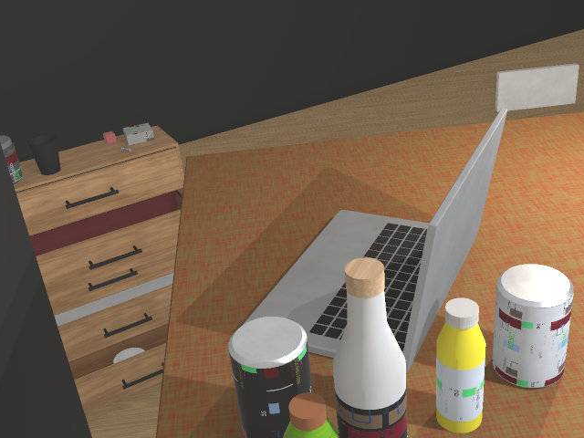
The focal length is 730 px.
The 3D distance between the can at column 268, row 373 and the point at column 535, row 363 comes to 27 centimetres.
Of the pair the can at column 268, row 373 and the laptop at column 400, row 254, the one farther out is the laptop.
Weighing the bottle at column 369, row 360 against the point at column 535, row 363 for camera distance, the nearer is the bottle at column 369, row 360.
The point at column 492, row 158 sits 91 centimetres from the camera.
